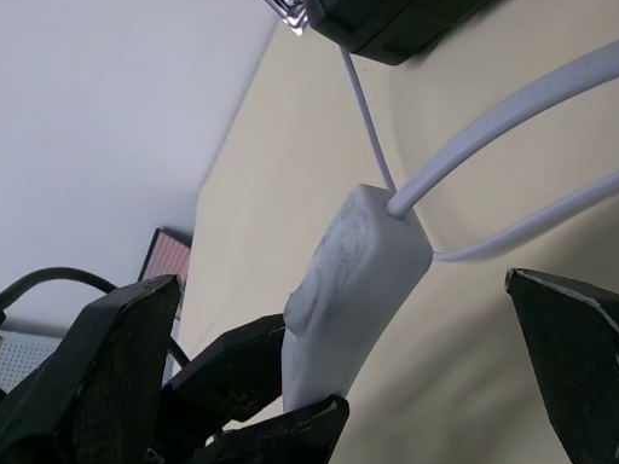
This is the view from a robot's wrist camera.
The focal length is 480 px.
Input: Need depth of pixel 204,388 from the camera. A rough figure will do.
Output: 15 cm
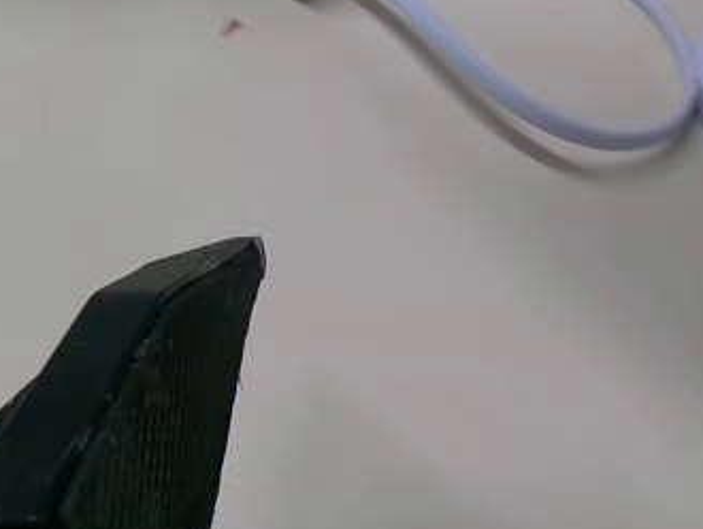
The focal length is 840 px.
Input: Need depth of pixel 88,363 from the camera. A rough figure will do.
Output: 7 cm
